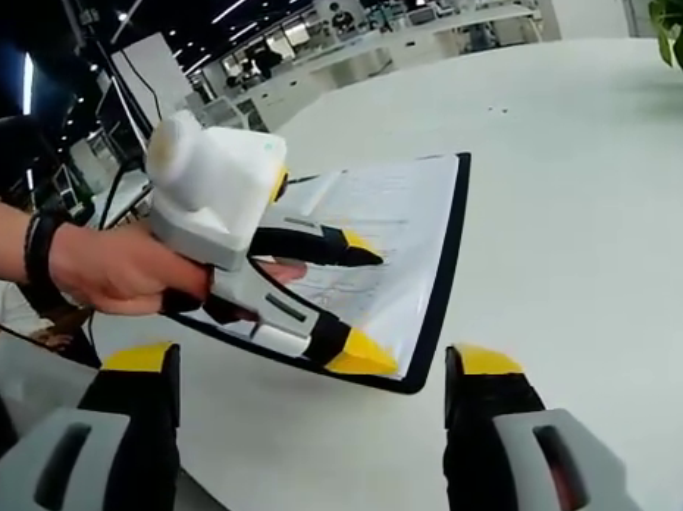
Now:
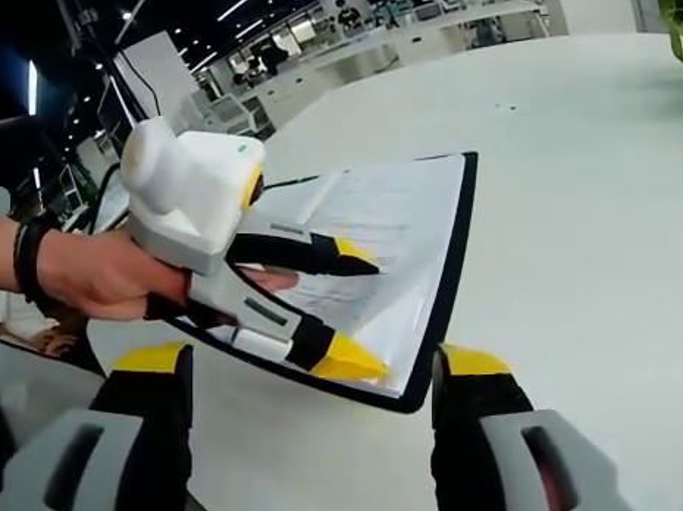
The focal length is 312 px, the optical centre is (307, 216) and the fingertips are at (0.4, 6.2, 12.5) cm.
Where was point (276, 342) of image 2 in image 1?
[295, 338]
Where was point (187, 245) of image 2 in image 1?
[213, 242]
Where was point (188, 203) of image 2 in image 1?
[218, 199]
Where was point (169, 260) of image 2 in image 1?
[192, 256]
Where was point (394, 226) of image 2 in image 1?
[393, 221]
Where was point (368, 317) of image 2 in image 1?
[376, 310]
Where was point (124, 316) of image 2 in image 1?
[137, 311]
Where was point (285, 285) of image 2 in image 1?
[294, 277]
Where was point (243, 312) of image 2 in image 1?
[264, 307]
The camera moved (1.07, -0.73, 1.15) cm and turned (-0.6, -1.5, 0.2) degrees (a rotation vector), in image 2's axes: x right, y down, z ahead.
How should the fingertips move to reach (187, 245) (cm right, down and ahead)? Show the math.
In image 1: (213, 242)
Lens distortion: too large to triangulate
Estimated depth ≈ 15.4 cm
Right of the camera ≈ -6.3 cm
Down from the camera ≈ 1.5 cm
From the fingertips = (right, down, depth) - fingertips = (-6.3, 1.5, 15.4) - (0.4, 6.2, 12.5) = (-6.7, -4.7, 2.9) cm
Between the fingers? no
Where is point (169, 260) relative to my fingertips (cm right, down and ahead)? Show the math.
In image 1: (192, 256)
Lens distortion: too large to triangulate
Estimated depth ≈ 16.3 cm
Right of the camera ≈ -7.8 cm
Down from the camera ≈ 2.5 cm
From the fingertips = (right, down, depth) - fingertips = (-7.8, 2.5, 16.3) - (0.4, 6.2, 12.5) = (-8.2, -3.7, 3.8) cm
Between the fingers? no
